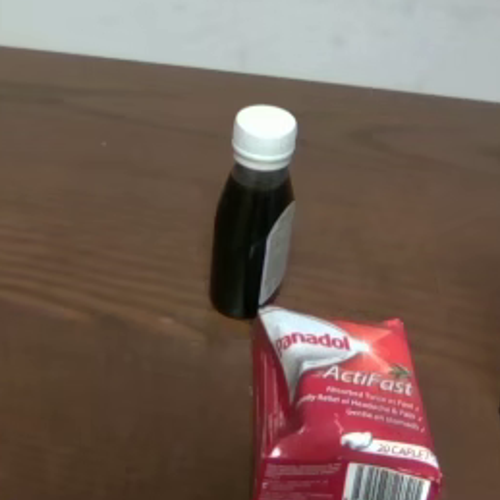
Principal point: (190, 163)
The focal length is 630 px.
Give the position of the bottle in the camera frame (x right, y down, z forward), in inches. (1.2, 1.1, 12.2)
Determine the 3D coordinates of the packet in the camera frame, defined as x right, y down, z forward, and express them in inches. (2.3, 4.1, 9.4)
